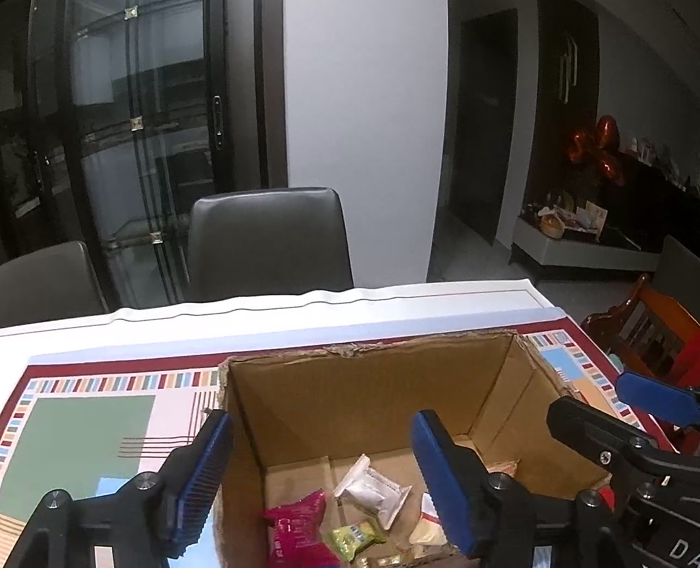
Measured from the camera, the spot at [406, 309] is 55 centimeters away.
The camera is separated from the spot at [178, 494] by 7 centimeters.
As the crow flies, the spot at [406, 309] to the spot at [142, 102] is 124 centimeters.
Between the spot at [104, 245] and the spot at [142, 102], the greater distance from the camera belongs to the spot at [104, 245].
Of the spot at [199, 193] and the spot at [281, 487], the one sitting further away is the spot at [199, 193].
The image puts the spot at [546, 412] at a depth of 21 centimeters.
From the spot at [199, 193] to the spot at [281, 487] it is 126 centimeters.
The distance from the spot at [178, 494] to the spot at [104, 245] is 160 centimeters.
